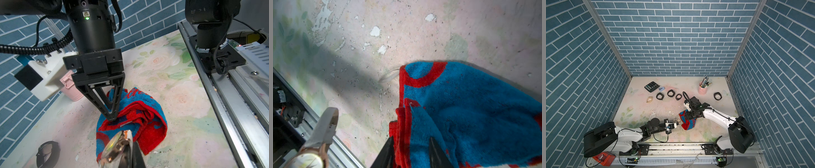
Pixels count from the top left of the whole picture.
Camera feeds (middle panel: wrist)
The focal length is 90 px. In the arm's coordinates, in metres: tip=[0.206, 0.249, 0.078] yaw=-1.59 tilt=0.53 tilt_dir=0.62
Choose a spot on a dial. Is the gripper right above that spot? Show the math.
Dial: pixel (309, 160)
Going straight down, the gripper lands at: (409, 141)
Offset right in the picture ~ -0.073 m
Offset up in the picture ~ -0.005 m
Picture right, in the arm's axes = (cos(yaw), sin(yaw)) = (cos(-1.59), sin(-1.59)) = (-0.019, -1.000)
Picture up, in the arm's axes = (-sin(yaw), cos(yaw)) = (1.000, -0.019)
Move = offset right * picture right + offset up * picture up = -0.073 * (-0.019, -1.000) + (-0.005) * (1.000, -0.019) = (-0.004, 0.073) m
New position = tip + move = (0.206, 0.249) + (-0.004, 0.073) = (0.202, 0.322) m
Length of the move = sqrt((-0.004)**2 + 0.073**2) = 0.073 m
Lined up (within 0.02 m)? 0.073 >= 0.02, so no
